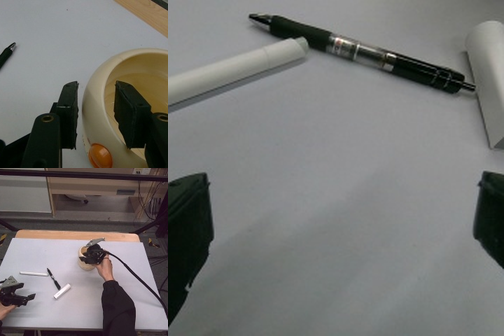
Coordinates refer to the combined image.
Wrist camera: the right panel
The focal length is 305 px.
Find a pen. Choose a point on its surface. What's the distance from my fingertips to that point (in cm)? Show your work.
Where the fingertips would meet: at (336, 188), depth ≈ 11.4 cm
Pen: at (364, 53), depth ≈ 18.6 cm
Ahead = object depth − fingertip depth = 18.6 − 11.4 = 7.2 cm
Right of the fingertips ≈ 2.3 cm
Down from the fingertips ≈ -7.8 cm
Straight-line distance = √(ahead² + right² + down²) = √(7.2² + 2.3² + (-7.8)²) = 10.9 cm
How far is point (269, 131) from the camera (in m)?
0.157
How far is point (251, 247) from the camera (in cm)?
12.5
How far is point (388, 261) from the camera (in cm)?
12.9
